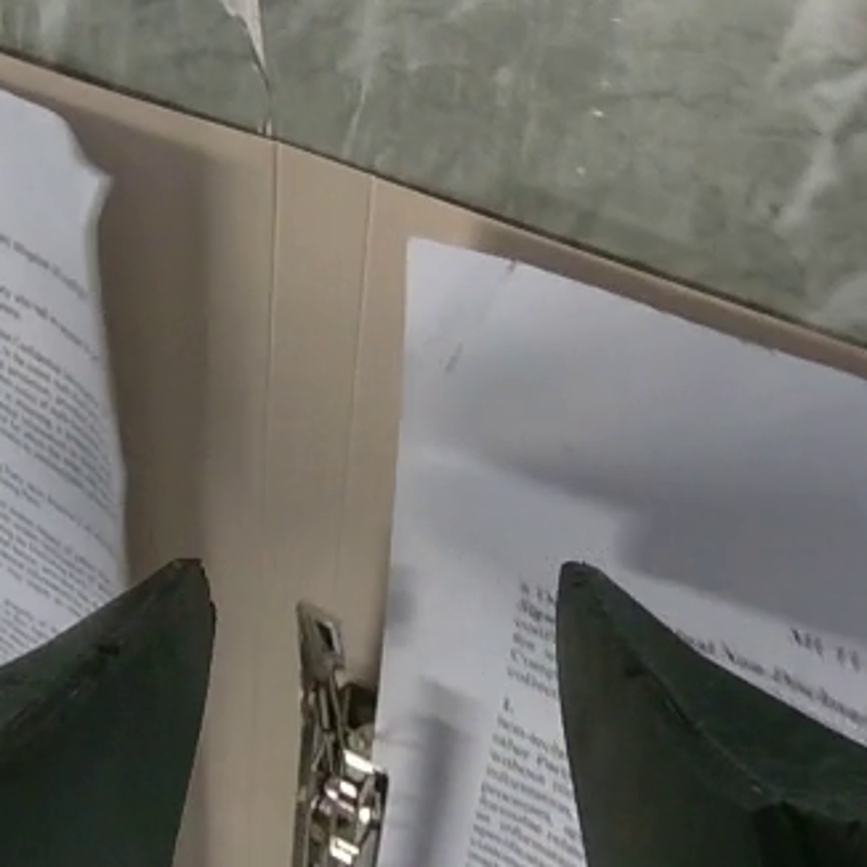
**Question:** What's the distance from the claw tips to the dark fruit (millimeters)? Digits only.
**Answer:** not in the image

